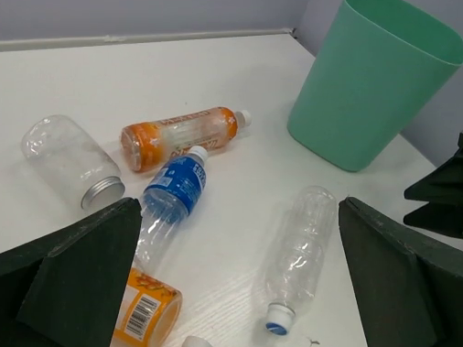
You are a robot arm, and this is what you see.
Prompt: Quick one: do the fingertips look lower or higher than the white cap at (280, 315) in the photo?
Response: higher

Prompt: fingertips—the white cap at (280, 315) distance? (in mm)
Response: 309

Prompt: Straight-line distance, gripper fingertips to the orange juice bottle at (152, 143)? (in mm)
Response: 358

